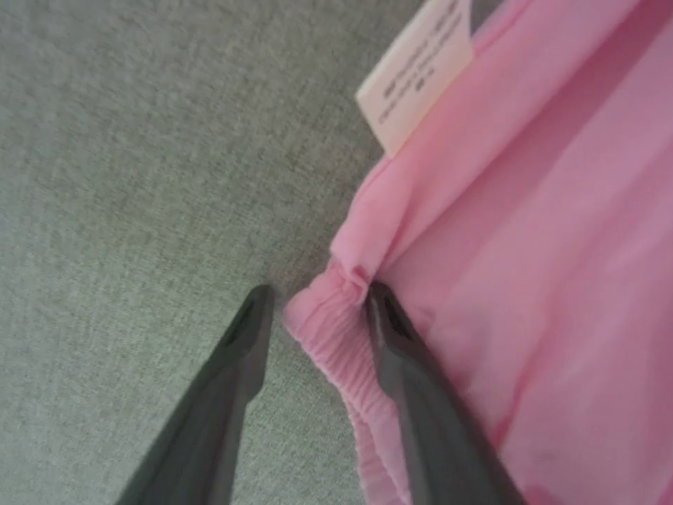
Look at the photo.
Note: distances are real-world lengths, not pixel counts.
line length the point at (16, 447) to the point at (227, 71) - 18.8 cm
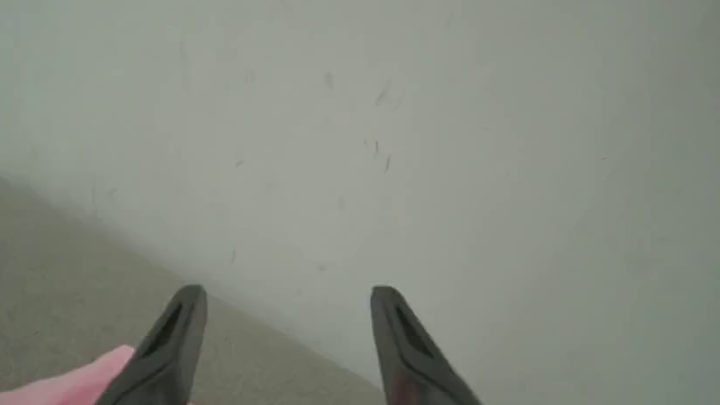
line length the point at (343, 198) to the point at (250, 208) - 12.6 cm
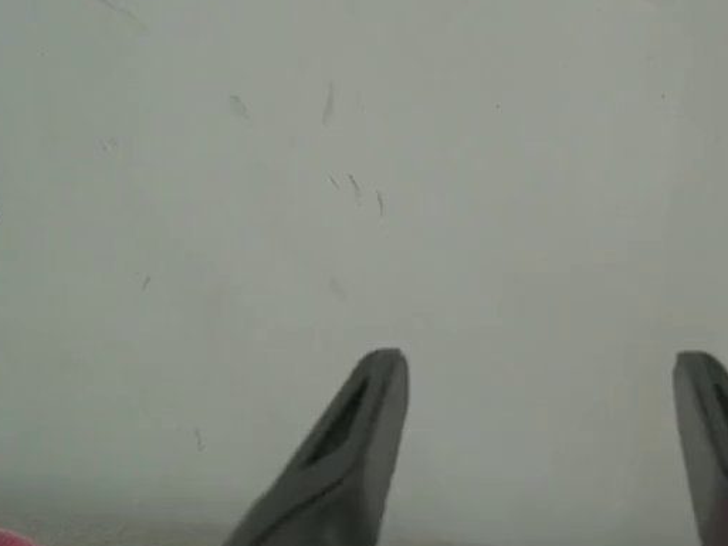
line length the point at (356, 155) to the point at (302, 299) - 11.4 cm
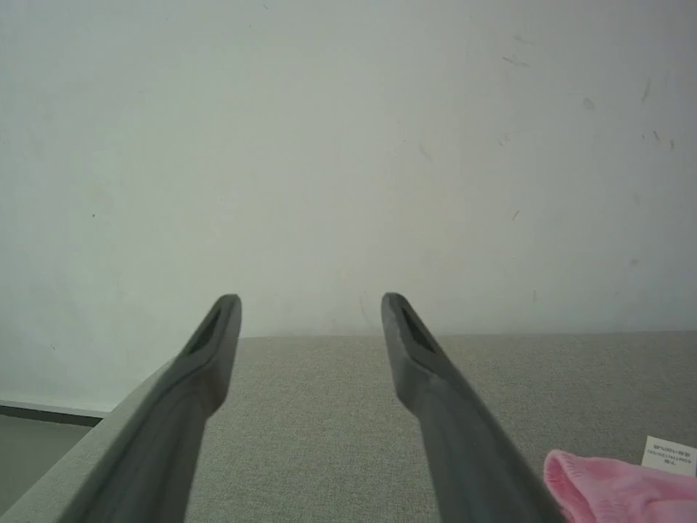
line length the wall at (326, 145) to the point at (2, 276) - 78.8 cm
